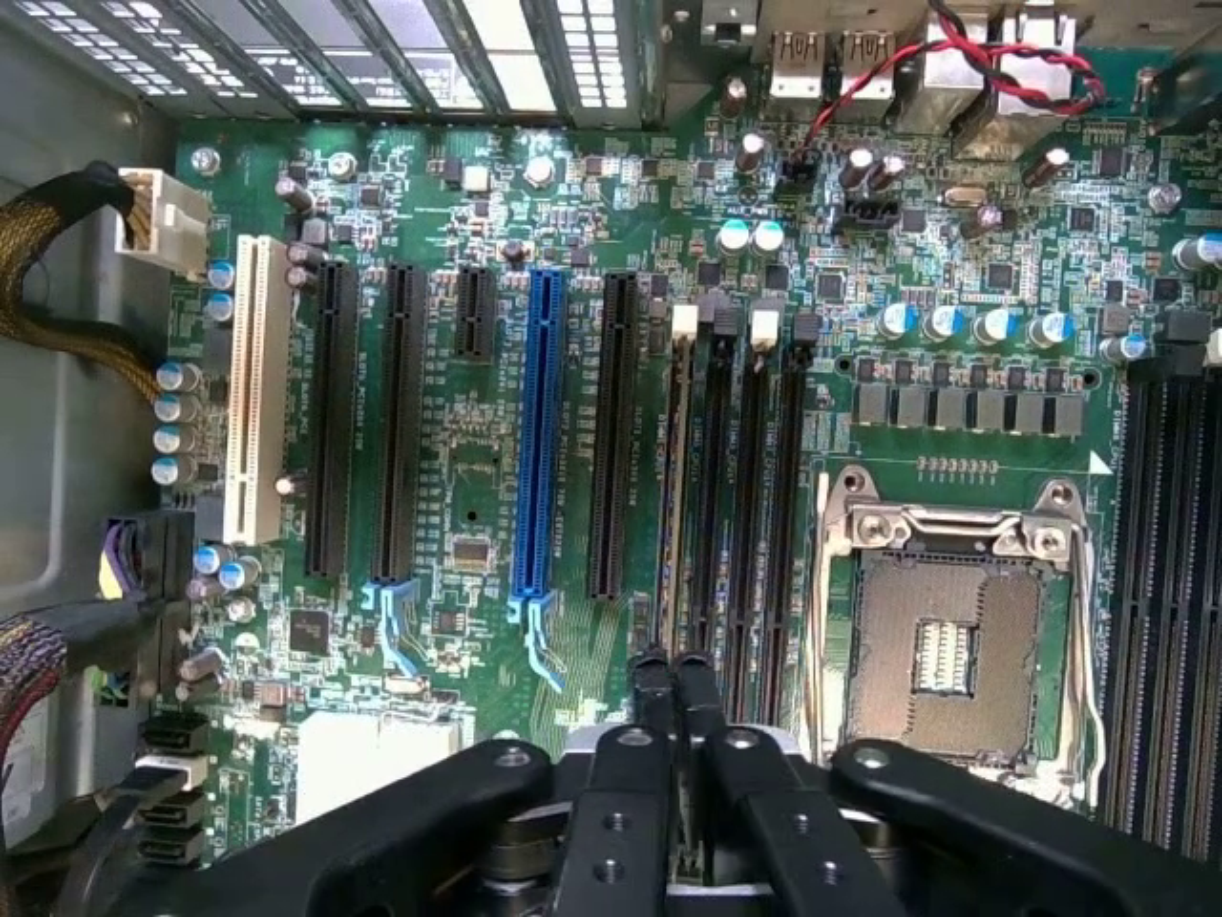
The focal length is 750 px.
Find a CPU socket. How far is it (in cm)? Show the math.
Position in the image: (946, 640)
Opposite edges: (809, 625), (1091, 641)
Span in pixels = √((1091 - 809)² + (641 - 625)²) = 282 px
Physical span ≈ 7.7 cm
Depth = focal length · physical span / span in pixels = 750 · 7.7 / 282 = 20.5 cm
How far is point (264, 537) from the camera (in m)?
0.213
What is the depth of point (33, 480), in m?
0.189
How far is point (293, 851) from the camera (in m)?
0.080
